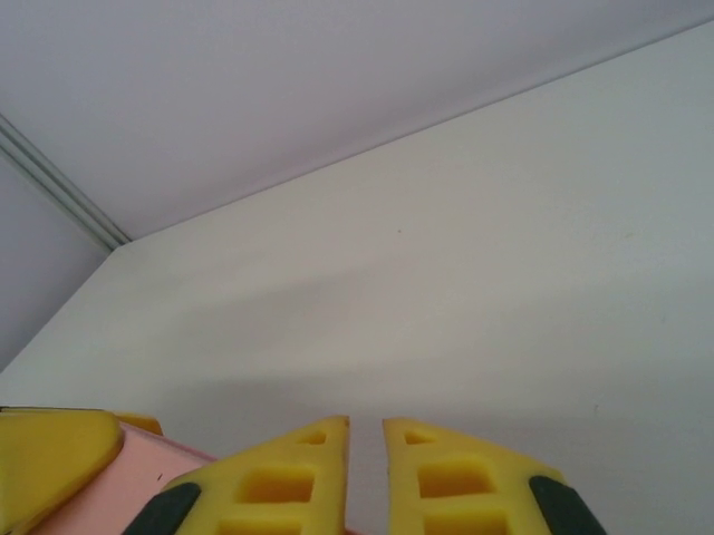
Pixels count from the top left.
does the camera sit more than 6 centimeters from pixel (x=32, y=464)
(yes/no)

yes

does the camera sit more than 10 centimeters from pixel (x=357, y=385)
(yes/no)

yes

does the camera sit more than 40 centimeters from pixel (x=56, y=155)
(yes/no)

yes

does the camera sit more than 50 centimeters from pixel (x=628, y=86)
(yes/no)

no

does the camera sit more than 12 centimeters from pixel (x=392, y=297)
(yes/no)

yes

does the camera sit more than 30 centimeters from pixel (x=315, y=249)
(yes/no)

yes

